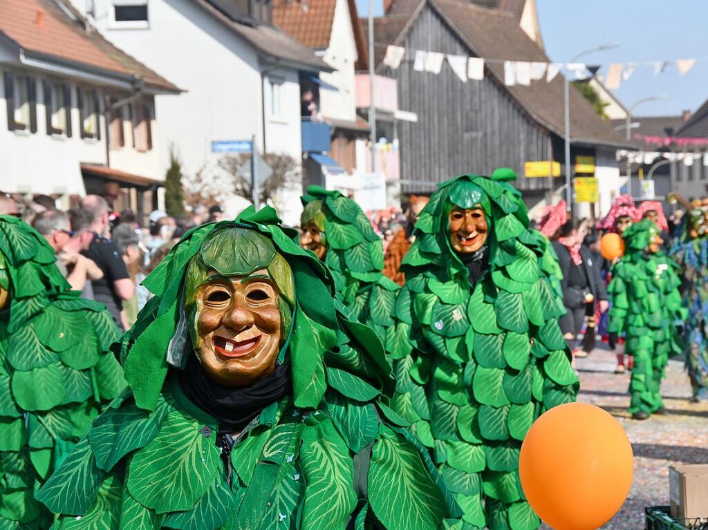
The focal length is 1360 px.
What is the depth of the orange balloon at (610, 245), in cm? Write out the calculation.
Endpoints: (612, 232), (612, 262)
True size ≈ 32.9 cm
Apparent size = 262 − 232 = 30 px
Depth = focal length × true size / apparent size = 1360 × 32.9 / 30 = 1491.5 cm
